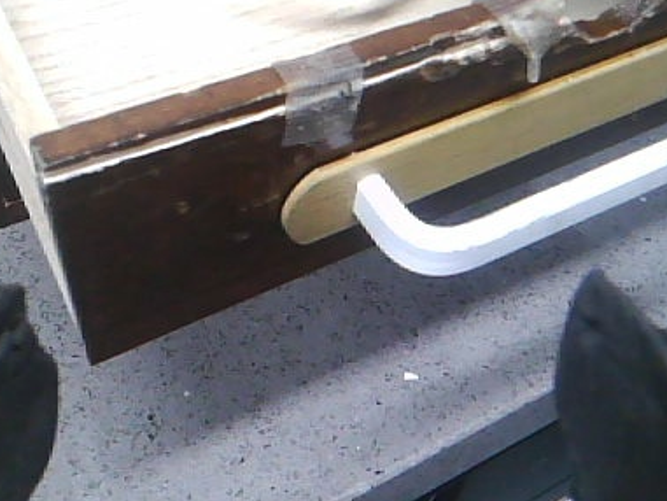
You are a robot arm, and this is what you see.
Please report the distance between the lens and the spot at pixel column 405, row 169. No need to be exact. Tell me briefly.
I'd estimate 0.22 metres.
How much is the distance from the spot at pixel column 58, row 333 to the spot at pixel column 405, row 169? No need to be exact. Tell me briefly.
Approximately 0.20 metres.
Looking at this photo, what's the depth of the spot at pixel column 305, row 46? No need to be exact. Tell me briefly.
0.30 metres from the camera.
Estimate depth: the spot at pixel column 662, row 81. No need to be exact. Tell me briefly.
0.26 metres, roughly.
